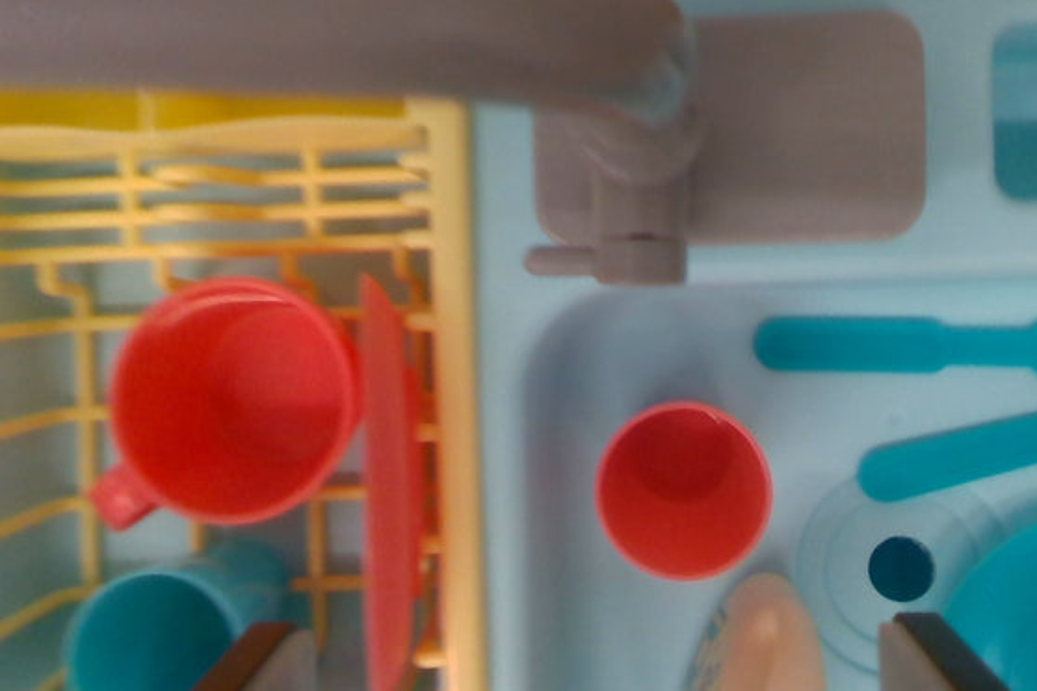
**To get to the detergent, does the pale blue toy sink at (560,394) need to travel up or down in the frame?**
down

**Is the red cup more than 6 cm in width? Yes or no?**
no

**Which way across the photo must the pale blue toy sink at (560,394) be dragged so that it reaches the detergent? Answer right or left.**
right

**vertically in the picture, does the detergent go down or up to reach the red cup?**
up

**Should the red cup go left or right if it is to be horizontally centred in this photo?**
left

